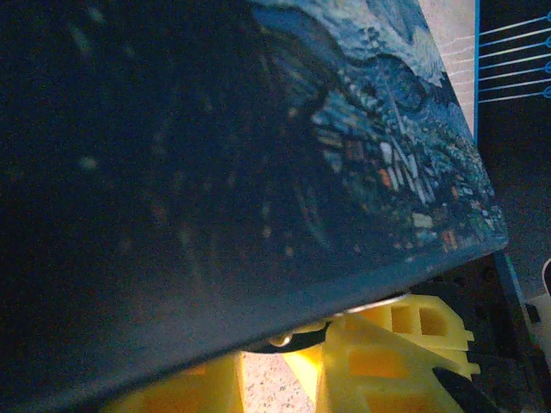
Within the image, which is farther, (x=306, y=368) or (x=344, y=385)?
(x=306, y=368)

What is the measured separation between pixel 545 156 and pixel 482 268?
0.524m

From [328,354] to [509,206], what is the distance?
0.631 meters

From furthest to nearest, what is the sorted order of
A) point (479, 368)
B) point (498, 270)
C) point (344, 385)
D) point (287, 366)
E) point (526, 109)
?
1. point (526, 109)
2. point (287, 366)
3. point (498, 270)
4. point (479, 368)
5. point (344, 385)

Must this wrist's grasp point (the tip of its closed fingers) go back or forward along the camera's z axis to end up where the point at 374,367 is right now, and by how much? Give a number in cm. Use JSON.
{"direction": "back", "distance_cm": 2.2}

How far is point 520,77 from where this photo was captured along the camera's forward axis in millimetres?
536

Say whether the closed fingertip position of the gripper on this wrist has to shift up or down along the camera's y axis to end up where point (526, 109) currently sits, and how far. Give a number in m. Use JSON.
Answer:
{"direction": "up", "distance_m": 0.190}

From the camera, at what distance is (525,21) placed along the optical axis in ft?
1.717

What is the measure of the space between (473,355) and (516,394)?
0.016 m

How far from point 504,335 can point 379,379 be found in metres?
0.101

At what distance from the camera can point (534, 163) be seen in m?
0.540

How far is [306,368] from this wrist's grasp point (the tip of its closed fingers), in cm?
3.9

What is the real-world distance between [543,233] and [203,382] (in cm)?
66.4

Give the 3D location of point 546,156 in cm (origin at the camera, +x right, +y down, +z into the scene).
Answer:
(43.2, -8.0, 52.8)

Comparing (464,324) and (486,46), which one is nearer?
(464,324)

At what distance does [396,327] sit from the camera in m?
0.127

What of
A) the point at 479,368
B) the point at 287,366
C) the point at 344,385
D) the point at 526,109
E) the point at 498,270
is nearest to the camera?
the point at 344,385

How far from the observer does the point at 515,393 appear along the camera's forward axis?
11.5 centimetres

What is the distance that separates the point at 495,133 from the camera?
57.0 cm

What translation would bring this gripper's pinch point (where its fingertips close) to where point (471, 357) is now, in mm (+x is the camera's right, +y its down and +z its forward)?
(70, 21, 28)

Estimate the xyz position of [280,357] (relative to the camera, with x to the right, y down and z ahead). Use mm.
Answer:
(3, 92, 202)

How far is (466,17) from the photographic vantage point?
1.543ft

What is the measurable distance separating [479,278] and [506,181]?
20.78 inches

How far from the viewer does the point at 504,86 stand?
0.551m

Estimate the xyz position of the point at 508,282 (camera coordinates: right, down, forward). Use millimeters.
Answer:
(99, 32, 141)

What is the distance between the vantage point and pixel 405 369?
0.068 m

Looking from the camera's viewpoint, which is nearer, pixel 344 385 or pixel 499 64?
pixel 344 385
